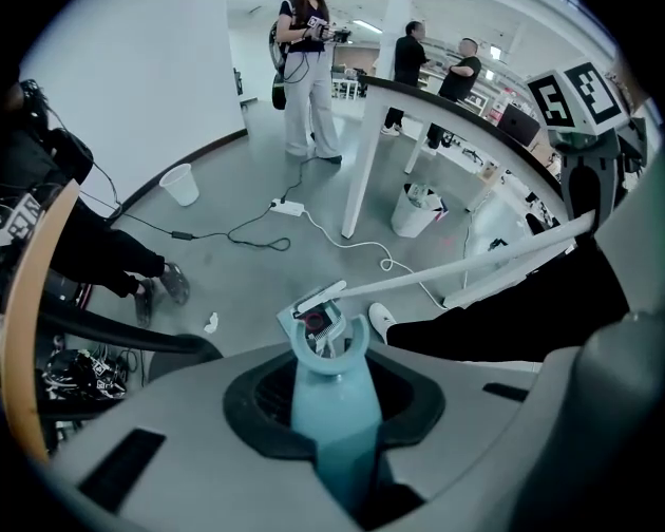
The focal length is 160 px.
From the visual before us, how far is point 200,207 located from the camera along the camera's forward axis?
1.013m

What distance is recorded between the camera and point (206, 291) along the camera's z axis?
0.736 meters

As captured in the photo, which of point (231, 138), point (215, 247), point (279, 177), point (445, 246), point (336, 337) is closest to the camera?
point (336, 337)

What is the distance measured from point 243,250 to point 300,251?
0.346 metres

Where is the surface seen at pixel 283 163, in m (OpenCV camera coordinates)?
(-0.471, -0.991, 1.335)

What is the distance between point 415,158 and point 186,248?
6.760 ft

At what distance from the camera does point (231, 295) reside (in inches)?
29.33

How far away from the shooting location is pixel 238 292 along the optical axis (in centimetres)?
75.5

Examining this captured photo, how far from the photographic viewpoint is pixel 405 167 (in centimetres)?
149.6

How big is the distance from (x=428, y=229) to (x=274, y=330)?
1.200 m

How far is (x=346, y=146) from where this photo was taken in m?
1.605

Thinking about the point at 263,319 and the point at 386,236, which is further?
the point at 386,236

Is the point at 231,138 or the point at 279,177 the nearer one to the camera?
the point at 279,177

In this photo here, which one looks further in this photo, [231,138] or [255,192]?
[231,138]

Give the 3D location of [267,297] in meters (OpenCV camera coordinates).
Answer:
(-0.326, 0.158, 0.761)

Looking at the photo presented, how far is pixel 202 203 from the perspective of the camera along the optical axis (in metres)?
1.036

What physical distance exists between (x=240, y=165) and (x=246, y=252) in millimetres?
1114

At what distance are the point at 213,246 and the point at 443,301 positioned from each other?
143.7 cm

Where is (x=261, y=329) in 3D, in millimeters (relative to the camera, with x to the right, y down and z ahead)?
(-335, 302, 686)

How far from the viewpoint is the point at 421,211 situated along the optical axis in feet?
2.571

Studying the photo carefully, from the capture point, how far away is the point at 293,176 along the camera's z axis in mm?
1235

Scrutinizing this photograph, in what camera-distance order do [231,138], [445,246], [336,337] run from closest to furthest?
[336,337] → [445,246] → [231,138]

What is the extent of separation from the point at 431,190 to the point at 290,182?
1.047 m
